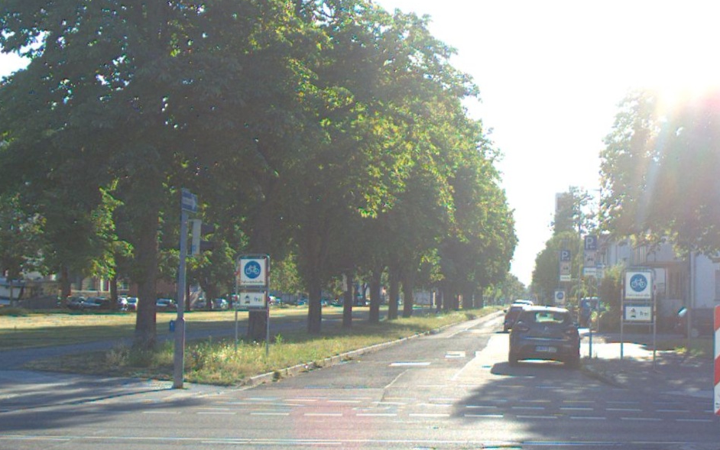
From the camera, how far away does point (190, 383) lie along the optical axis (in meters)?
22.5

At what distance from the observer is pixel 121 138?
81.9 ft

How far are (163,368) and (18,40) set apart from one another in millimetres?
8463

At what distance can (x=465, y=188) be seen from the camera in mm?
68691

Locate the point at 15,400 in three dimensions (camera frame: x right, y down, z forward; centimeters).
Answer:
(-511, 251, 1875)

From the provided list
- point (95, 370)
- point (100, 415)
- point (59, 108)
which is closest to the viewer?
point (100, 415)

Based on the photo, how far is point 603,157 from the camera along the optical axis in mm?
42121

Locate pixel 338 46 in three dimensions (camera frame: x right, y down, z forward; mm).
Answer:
(-585, -4788, 34945)

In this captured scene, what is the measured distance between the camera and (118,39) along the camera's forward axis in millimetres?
24907

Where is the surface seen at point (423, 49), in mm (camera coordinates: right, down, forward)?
(1980, -5174, 38200)

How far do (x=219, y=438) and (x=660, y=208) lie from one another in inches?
929

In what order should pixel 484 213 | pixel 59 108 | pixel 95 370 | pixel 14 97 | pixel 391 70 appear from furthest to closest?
pixel 484 213 → pixel 391 70 → pixel 59 108 → pixel 14 97 → pixel 95 370

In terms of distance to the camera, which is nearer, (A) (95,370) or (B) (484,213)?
(A) (95,370)

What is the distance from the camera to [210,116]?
25530mm

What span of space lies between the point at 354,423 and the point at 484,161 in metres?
58.2

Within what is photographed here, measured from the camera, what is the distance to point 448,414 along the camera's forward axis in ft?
54.0

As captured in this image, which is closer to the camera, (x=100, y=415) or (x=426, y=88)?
(x=100, y=415)

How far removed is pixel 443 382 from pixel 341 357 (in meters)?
11.3

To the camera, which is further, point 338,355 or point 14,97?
point 338,355

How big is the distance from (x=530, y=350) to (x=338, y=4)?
1203 cm

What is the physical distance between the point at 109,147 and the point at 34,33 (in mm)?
4353

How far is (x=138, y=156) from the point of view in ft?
80.2

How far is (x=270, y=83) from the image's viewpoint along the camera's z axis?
28205 mm
